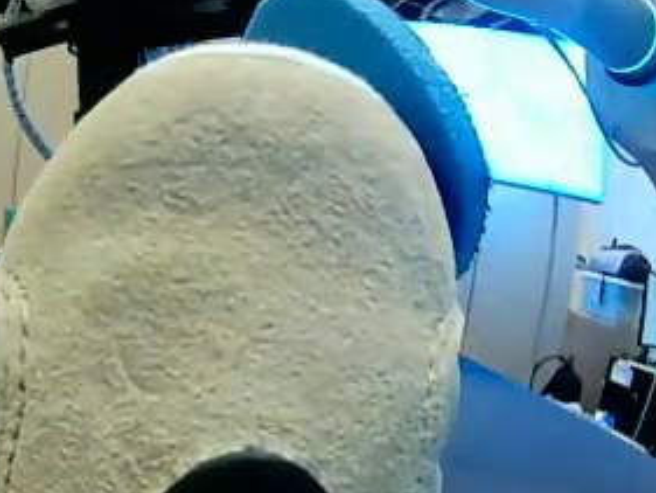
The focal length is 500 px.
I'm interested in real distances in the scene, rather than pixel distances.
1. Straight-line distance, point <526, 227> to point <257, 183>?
Around 2.72 m
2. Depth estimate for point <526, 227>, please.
Around 2.54 m
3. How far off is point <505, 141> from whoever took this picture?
Around 1.87 m
